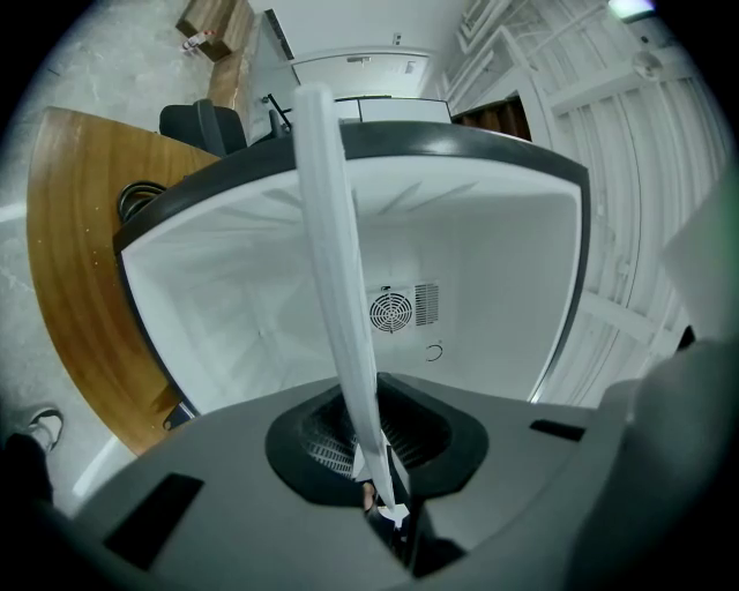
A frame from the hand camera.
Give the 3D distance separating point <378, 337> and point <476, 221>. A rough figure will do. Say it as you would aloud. Two hundred seventy-two millimetres.
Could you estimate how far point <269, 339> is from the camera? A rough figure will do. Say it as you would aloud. Three hundred eleven millimetres.
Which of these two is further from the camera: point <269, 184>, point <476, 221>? Point <476, 221>.
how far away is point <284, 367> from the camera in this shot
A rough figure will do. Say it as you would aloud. Three hundred forty-three millimetres.
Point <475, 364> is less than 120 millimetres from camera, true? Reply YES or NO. NO.
